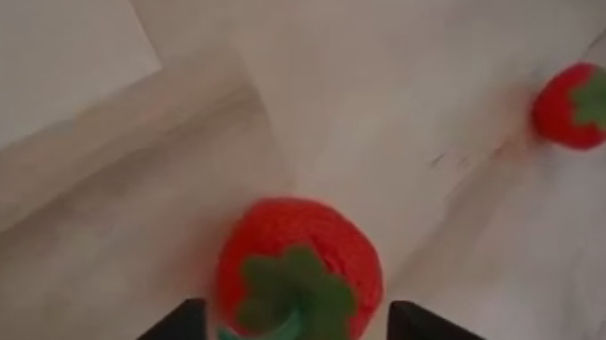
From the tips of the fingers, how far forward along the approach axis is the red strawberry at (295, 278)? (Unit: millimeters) Around 17 mm
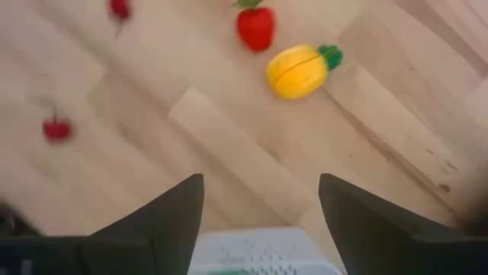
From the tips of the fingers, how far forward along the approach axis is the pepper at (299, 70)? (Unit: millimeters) Around 135 mm
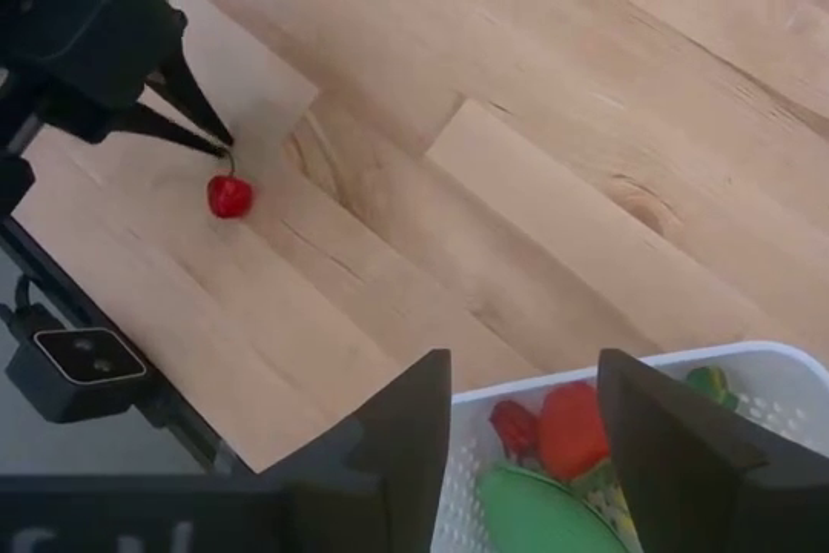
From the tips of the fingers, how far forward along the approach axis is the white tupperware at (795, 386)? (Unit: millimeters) Around 45 mm
